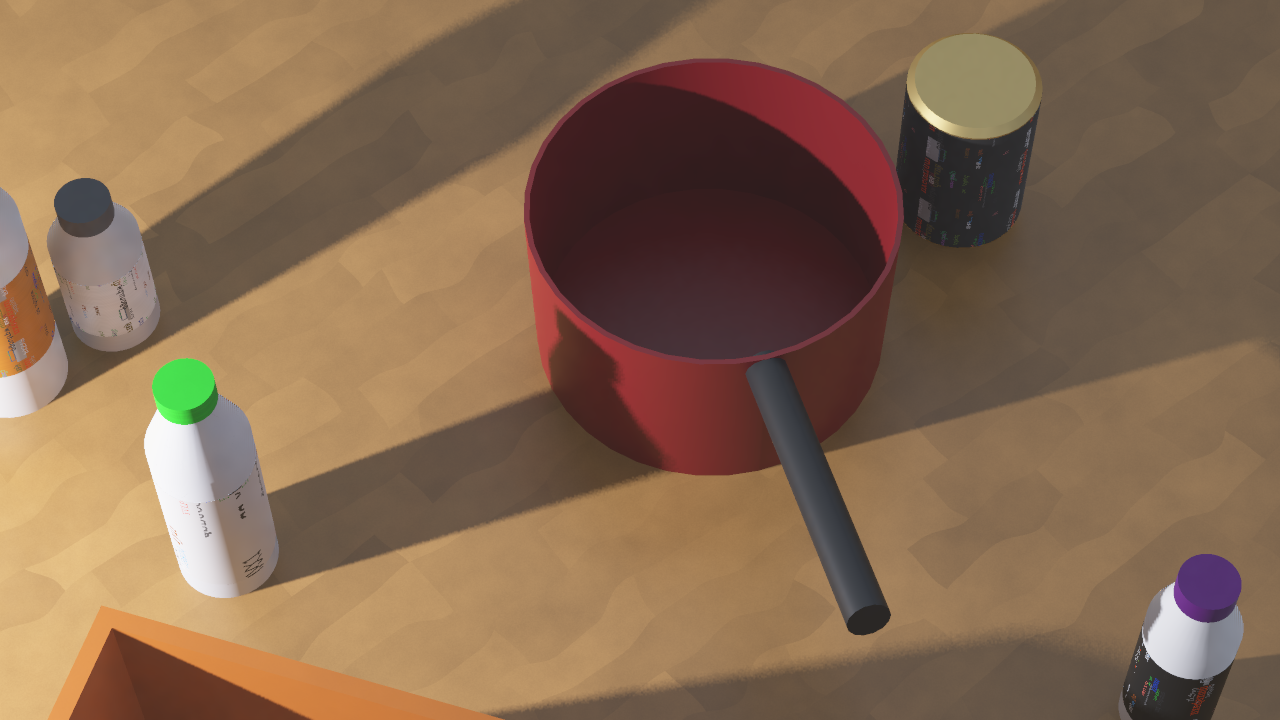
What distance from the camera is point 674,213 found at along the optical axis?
5.158 ft

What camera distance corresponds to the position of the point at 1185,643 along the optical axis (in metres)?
1.30

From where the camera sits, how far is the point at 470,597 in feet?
4.73

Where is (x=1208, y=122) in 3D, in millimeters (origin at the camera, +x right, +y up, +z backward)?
(335, 140, -1612)

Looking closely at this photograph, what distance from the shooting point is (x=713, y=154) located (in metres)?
1.55

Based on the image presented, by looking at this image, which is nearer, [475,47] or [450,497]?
[450,497]

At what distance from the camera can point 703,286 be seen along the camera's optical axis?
1.54m

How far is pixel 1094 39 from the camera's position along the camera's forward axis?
1.65m

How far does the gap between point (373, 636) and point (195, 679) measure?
0.18 meters

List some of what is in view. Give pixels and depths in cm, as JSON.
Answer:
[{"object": "pot", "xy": [719, 267], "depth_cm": 155.1}, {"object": "bottle", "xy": [102, 267], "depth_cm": 146.4}]

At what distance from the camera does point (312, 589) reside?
1.44m

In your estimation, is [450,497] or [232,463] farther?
[450,497]

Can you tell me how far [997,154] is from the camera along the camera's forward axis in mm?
1487

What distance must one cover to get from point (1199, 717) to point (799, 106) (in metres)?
0.40

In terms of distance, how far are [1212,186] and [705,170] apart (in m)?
0.29

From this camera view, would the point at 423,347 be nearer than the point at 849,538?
No

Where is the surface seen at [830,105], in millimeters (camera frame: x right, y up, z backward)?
(103, 138, -1482)

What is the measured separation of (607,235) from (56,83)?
350 mm
